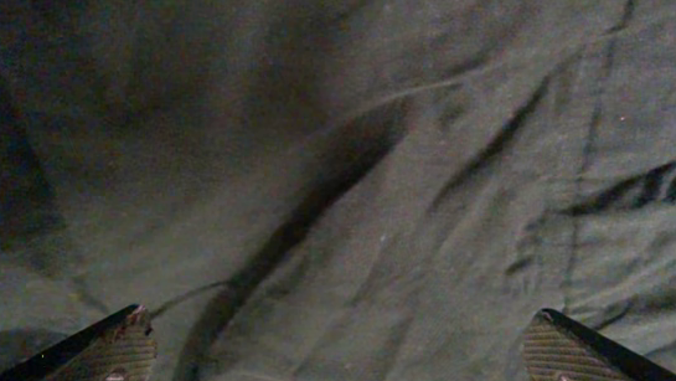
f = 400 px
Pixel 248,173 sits 6.3 inches from the camera.
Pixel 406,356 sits 7.5 inches from the camera.
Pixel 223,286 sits 7.4 inches from the camera.
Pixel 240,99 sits 5.8 inches from the camera.
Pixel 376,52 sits 5.2 inches from the camera.
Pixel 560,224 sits 5.9 inches from the camera.
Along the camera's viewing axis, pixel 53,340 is 8.8 inches out.
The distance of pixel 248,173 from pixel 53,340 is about 6.5 inches.
